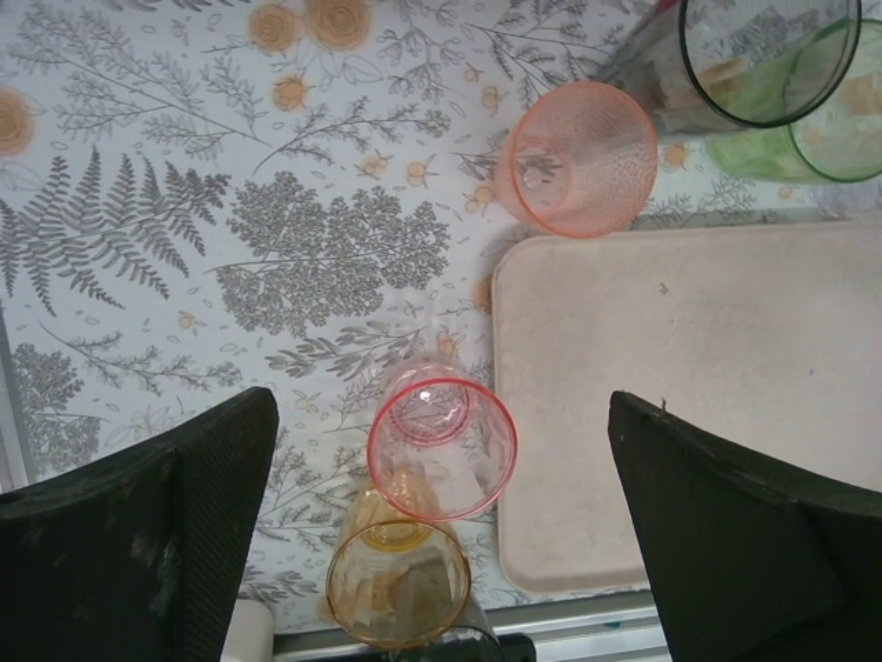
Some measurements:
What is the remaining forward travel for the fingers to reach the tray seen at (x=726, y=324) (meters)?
0.181 meters
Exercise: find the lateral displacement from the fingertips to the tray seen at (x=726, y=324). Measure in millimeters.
212 millimeters right
